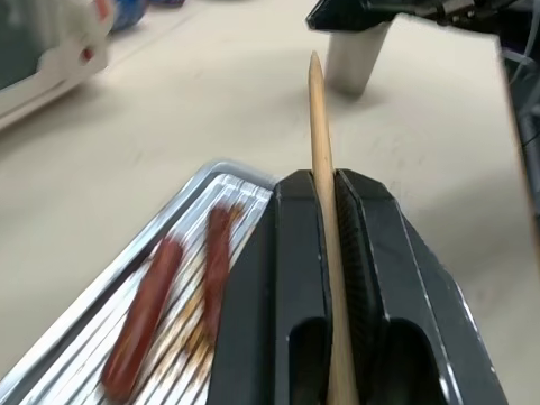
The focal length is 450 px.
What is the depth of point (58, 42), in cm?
32.5
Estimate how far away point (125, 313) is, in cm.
22.8
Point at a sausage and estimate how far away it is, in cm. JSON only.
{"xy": [125, 362], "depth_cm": 20.0}
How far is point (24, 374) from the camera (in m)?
0.195
